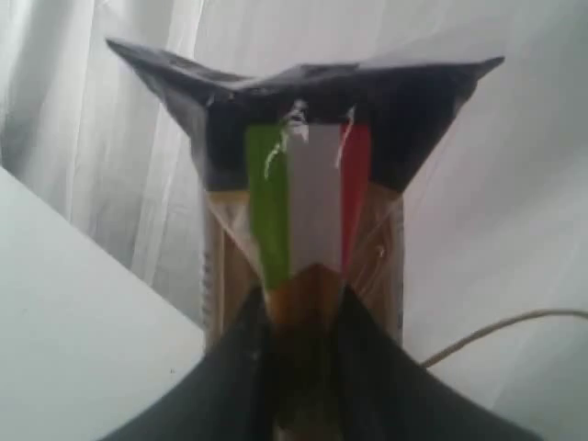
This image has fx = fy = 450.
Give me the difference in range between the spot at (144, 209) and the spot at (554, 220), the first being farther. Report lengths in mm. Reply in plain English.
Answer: Around 342 millimetres, I think.
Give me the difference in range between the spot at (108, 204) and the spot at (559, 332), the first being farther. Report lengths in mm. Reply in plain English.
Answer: Around 389 millimetres, I think.
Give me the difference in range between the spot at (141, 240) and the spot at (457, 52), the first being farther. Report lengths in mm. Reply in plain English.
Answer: Around 327 millimetres, I think.
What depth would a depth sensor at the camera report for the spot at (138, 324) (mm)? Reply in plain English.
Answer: It's about 555 millimetres away.
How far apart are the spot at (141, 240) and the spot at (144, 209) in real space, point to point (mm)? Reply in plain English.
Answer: Looks like 57 millimetres.
